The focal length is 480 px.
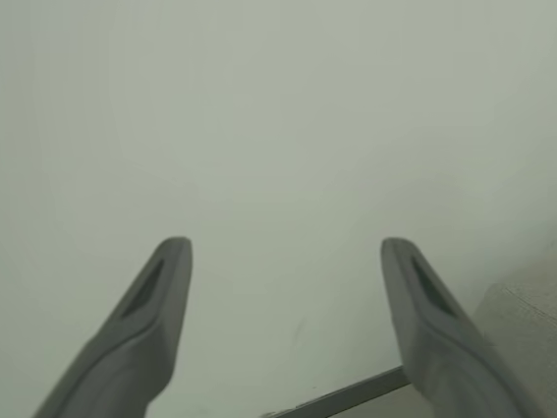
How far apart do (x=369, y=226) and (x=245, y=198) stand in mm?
230

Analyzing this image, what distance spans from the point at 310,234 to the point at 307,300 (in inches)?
4.70

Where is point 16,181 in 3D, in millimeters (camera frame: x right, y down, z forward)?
(-329, -34, 613)

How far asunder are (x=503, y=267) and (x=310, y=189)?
47.7 centimetres

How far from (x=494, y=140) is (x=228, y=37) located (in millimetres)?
513

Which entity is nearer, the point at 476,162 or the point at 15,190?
the point at 15,190

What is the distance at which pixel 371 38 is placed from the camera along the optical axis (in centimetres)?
71.4

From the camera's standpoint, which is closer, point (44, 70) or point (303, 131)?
point (44, 70)

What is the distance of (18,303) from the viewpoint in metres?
0.654

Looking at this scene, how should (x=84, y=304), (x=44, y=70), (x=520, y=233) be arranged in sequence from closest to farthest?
(x=44, y=70)
(x=84, y=304)
(x=520, y=233)

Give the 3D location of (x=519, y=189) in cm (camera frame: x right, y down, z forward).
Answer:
(47.0, -3.8, 91.0)

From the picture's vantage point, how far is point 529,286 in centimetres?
58.0

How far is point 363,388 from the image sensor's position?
91.3cm

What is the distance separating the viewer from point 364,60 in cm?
72.1

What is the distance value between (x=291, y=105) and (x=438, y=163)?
0.295 m

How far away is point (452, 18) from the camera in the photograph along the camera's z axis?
74.8 centimetres

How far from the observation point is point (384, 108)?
0.757 metres

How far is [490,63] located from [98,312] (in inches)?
29.20

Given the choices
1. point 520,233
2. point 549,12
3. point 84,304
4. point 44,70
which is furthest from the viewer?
point 520,233

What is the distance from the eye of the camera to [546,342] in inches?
20.58

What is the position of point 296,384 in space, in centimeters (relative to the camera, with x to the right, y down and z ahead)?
(3.4, 31.6, 85.6)

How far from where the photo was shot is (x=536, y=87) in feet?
2.779

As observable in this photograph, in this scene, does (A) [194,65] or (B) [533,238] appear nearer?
(A) [194,65]
